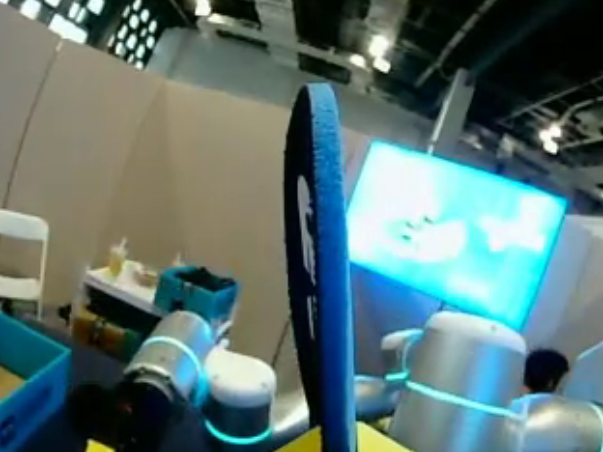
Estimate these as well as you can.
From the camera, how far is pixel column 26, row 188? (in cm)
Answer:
214 cm.
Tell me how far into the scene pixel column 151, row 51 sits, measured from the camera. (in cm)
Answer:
694 cm.
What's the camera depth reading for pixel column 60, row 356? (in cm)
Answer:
74 cm.
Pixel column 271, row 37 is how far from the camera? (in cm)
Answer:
649 cm.
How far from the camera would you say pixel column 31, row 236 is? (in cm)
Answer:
211 cm.
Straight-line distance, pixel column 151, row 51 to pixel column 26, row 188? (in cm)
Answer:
581 cm.
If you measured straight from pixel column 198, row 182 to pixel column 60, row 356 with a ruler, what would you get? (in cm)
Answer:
188 cm.
